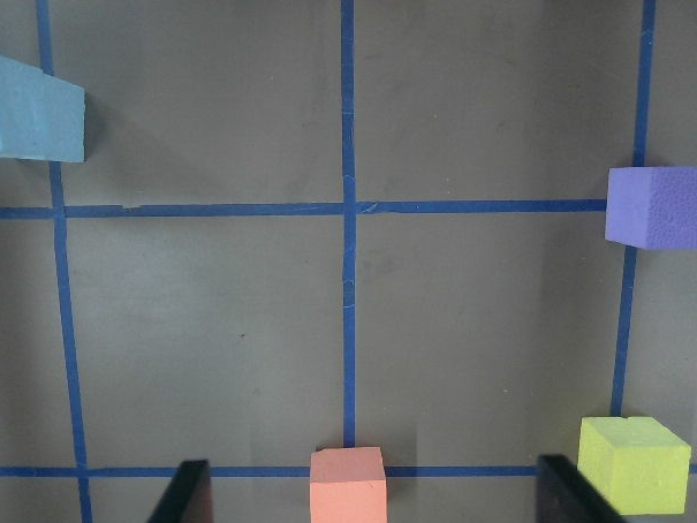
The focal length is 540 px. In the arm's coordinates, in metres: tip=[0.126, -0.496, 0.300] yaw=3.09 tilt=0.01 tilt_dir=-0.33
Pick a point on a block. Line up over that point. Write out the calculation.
Block: at (347, 477)
Where the gripper would land: (350, 305)
Error right in the image ≈ -0.006 m
Error up in the image ≈ -0.133 m
Image right, in the arm's axes = (cos(yaw), sin(yaw)) = (cos(3.09), sin(3.09)) = (-0.999, 0.052)
Image up, in the arm's axes = (-sin(yaw), cos(yaw)) = (-0.052, -0.999)
Move = error right × image right + error up × image up = -0.006 × (-0.999, 0.052) + (-0.133) × (-0.052, -0.999) = (0.013, 0.133) m
Goal = tip + move = (0.126, -0.496) + (0.013, 0.133) = (0.139, -0.363) m
Length of the move = √(0.013² + 0.133²) = 0.134 m
Already lined up (within 0.02 m)? 0.134 ≥ 0.02, so no
